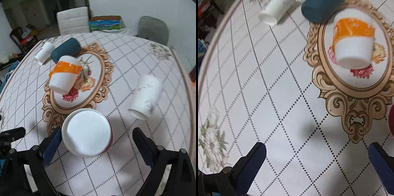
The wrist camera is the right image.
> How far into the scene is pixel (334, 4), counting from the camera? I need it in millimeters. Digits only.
228
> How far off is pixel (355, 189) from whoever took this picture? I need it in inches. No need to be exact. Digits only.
7
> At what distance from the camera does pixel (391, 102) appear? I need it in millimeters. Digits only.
186
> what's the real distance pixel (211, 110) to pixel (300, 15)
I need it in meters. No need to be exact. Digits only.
0.33
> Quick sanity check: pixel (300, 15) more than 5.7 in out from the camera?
Yes
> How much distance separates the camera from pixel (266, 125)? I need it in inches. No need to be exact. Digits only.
9
